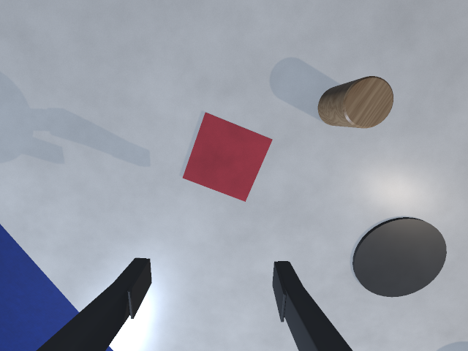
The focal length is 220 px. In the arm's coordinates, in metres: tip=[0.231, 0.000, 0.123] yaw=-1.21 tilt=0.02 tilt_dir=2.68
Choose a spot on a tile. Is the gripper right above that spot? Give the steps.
Tile: pixel (226, 157)
Where the gripper would land: (224, 197)
Offset right in the picture: about 0.001 m
Offset up in the picture: about 0.046 m
Picture right, in the arm's axes = (cos(yaw), sin(yaw)) = (cos(-1.21), sin(-1.21)) = (0.353, -0.936)
Picture up, in the arm's axes = (-sin(yaw), cos(yaw)) = (0.936, 0.353)
Move = offset right * picture right + offset up * picture up = 0.001 * (0.353, -0.936) + 0.046 * (0.936, 0.353) = (0.043, 0.015) m
Target = tip + move = (0.231, 0.000) + (0.043, 0.015) = (0.274, 0.015) m
Length of the move = sqrt(0.043^2 + 0.015^2) = 0.046 m
Lined up (within 0.02 m)? 0.046 >= 0.02, so no
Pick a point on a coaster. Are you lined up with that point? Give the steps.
Coaster: pixel (399, 257)
Where the gripper would land: (224, 197)
Offset right in the picture: about 0.204 m
Offset up in the picture: about -0.064 m
Picture right, in the arm's axes = (cos(yaw), sin(yaw)) = (cos(-1.21), sin(-1.21)) = (0.353, -0.936)
Picture up, in the arm's axes = (-sin(yaw), cos(yaw)) = (0.936, 0.353)
Move = offset right * picture right + offset up * picture up = 0.204 * (0.353, -0.936) + (-0.064) * (0.936, 0.353) = (0.012, -0.214) m
Target = tip + move = (0.231, 0.000) + (0.012, -0.214) = (0.243, -0.214) m
Length of the move = sqrt(0.012^2 + (-0.214)^2) = 0.214 m
Lined up (within 0.02 m)? 0.214 >= 0.02, so no
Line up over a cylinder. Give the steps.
Cylinder: pixel (357, 103)
Where the gripper would land: (224, 197)
Offset right in the picture: about 0.100 m
Offset up in the picture: about 0.098 m
Picture right, in the arm's axes = (cos(yaw), sin(yaw)) = (cos(-1.21), sin(-1.21)) = (0.353, -0.936)
Picture up, in the arm's axes = (-sin(yaw), cos(yaw)) = (0.936, 0.353)
Move = offset right * picture right + offset up * picture up = 0.100 * (0.353, -0.936) + 0.098 * (0.936, 0.353) = (0.127, -0.059) m
Target = tip + move = (0.231, 0.000) + (0.127, -0.059) = (0.358, -0.059) m
Length of the move = sqrt(0.127^2 + (-0.059)^2) = 0.140 m
Lined up before moving (within 0.02 m)? 0.140 >= 0.02, so no
